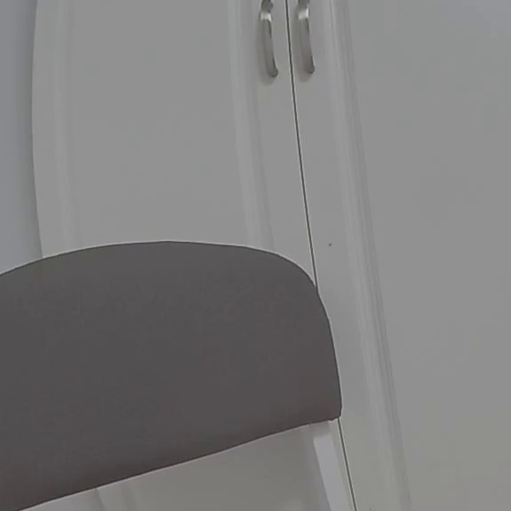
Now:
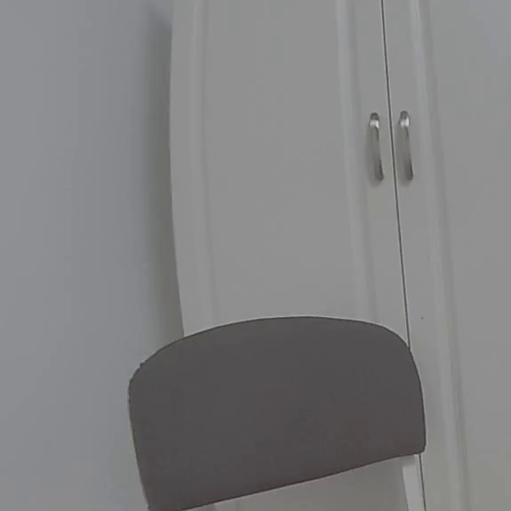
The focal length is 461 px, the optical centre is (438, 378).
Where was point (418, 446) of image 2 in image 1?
[332, 410]
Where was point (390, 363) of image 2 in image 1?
[290, 303]
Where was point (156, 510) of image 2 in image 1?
out of view
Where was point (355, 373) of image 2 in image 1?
[237, 314]
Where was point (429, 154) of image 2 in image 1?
[335, 44]
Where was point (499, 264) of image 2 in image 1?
[427, 173]
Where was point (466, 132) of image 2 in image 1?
[381, 17]
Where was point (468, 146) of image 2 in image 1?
[384, 32]
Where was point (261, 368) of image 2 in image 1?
[104, 309]
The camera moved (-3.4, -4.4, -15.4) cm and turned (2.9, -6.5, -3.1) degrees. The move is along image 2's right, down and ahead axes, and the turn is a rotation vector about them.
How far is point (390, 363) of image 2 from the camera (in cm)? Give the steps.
Same point in image 1: (290, 303)
Lens distortion: too large to triangulate
Depth ≈ 64.5 cm
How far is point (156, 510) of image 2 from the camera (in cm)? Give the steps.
Same point in image 1: out of view, so can't triangulate
Depth ≈ 45.5 cm
